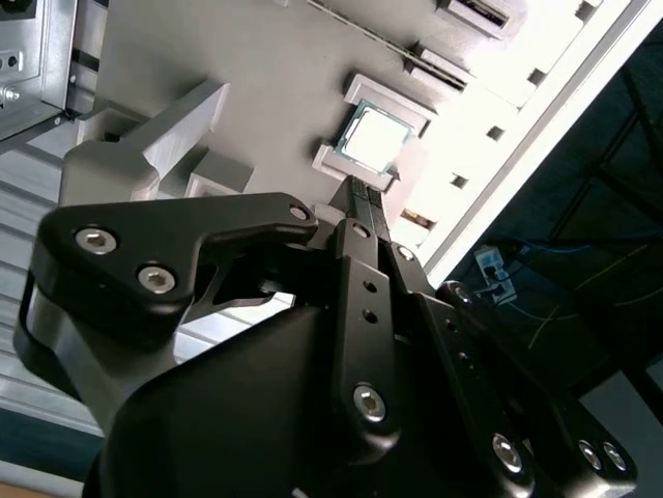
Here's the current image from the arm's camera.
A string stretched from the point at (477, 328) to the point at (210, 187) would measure 20.8 centimetres.
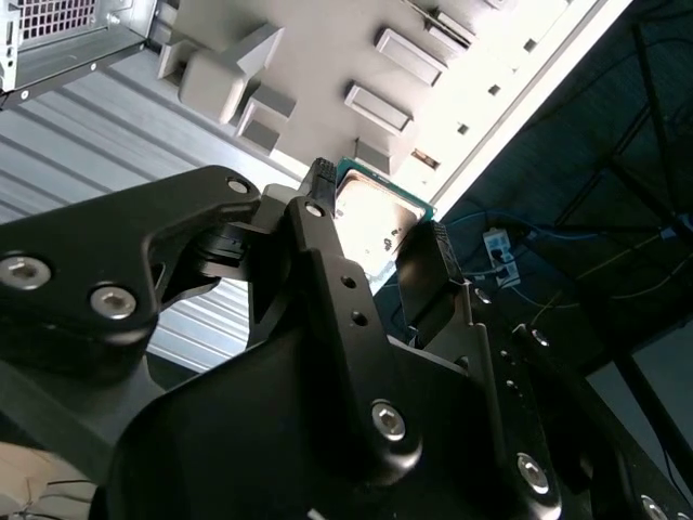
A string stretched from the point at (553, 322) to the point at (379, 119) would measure 147.2 centimetres.
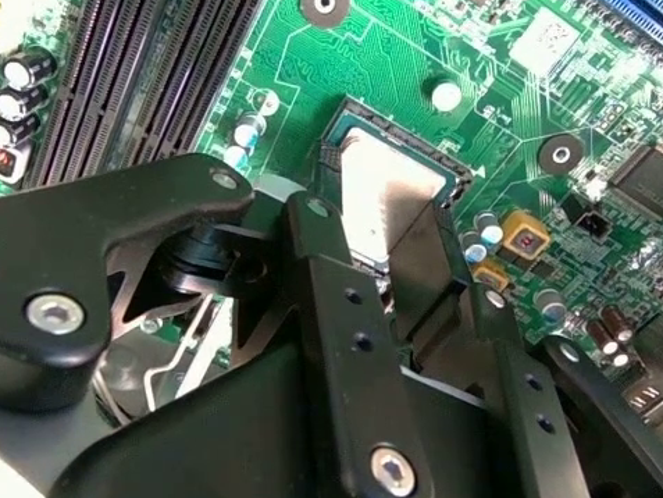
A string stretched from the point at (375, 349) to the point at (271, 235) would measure 3.9 centimetres.
